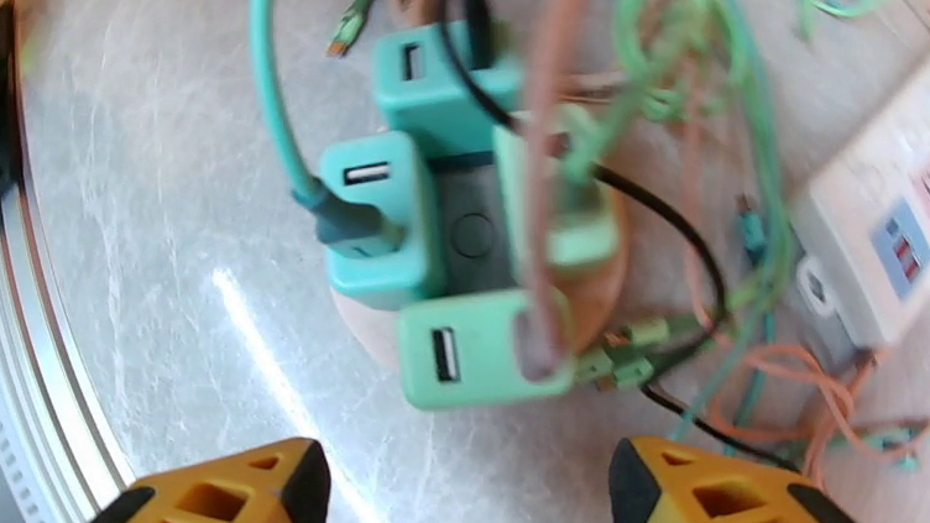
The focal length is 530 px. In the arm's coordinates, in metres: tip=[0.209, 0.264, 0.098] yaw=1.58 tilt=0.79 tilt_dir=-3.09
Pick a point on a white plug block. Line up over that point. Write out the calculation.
White plug block: at (868, 216)
Going straight down, the gripper lands at: (485, 399)
Offset right in the image ≈ 0.154 m
Offset up in the image ≈ 0.055 m
Image right, in the arm's axes = (cos(yaw), sin(yaw)) = (cos(1.58), sin(1.58)) = (-0.009, 1.000)
Image up, in the arm's axes = (-sin(yaw), cos(yaw)) = (-1.000, -0.009)
Move = offset right × image right + offset up × image up = 0.154 × (-0.009, 1.000) + 0.055 × (-1.000, -0.009) = (-0.056, 0.154) m
Target = tip + move = (0.209, 0.264) + (-0.056, 0.154) = (0.153, 0.418) m
Distance to move = √((-0.056)² + 0.154²) = 0.164 m
Lined up to begin with (within 0.02 m)? 0.164 ≥ 0.02, so no
